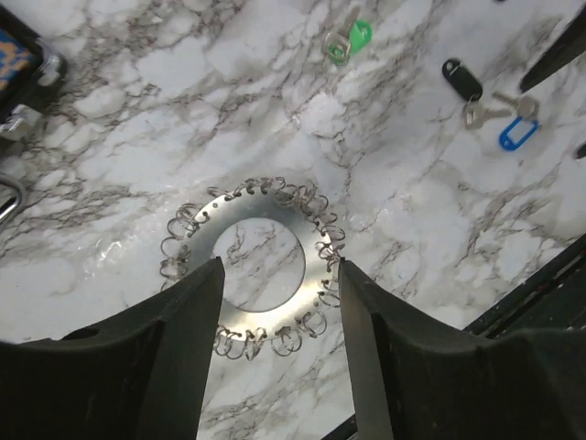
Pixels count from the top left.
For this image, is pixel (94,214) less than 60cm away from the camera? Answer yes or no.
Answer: Yes
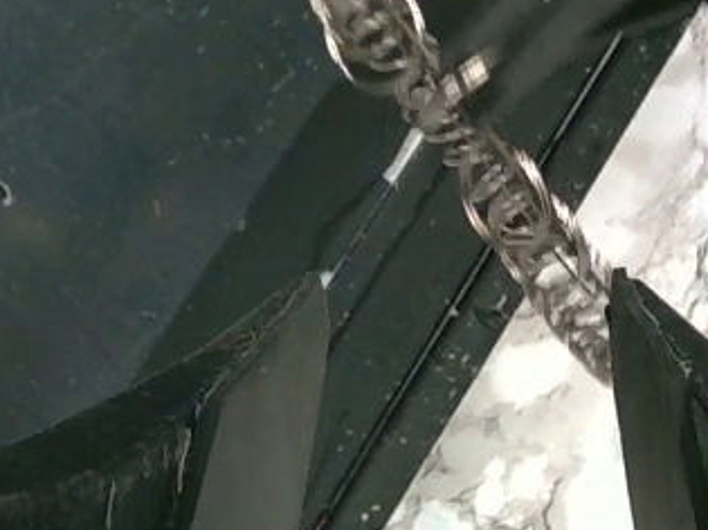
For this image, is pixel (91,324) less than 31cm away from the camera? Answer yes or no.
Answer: No
